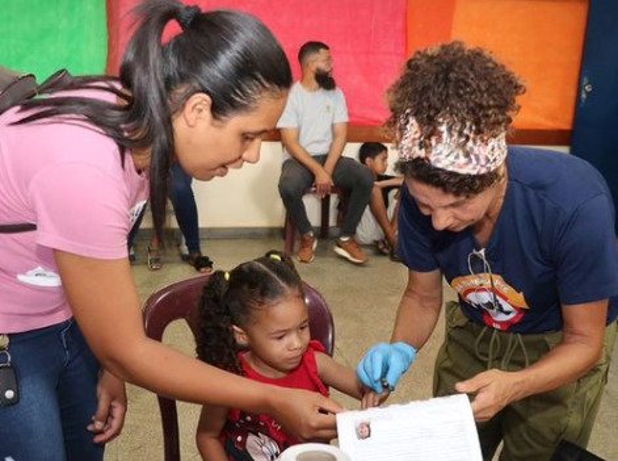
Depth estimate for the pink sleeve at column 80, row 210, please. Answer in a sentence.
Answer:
The photo places the pink sleeve at column 80, row 210 at a depth of 1.79 meters.
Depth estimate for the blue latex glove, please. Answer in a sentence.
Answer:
The photo places the blue latex glove at a depth of 2.05 meters.
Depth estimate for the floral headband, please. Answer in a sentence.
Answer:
The photo places the floral headband at a depth of 1.90 meters.
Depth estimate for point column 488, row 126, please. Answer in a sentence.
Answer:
The photo places point column 488, row 126 at a depth of 1.90 meters.
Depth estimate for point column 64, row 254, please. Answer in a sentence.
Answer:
The photo places point column 64, row 254 at a depth of 1.82 meters.
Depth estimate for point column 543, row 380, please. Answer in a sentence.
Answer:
The photo places point column 543, row 380 at a depth of 2.02 meters.
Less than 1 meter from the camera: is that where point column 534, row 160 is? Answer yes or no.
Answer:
No.
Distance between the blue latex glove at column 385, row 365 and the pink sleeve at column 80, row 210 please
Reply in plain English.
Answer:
Straight-line distance, the blue latex glove at column 385, row 365 to the pink sleeve at column 80, row 210: 0.66 meters.
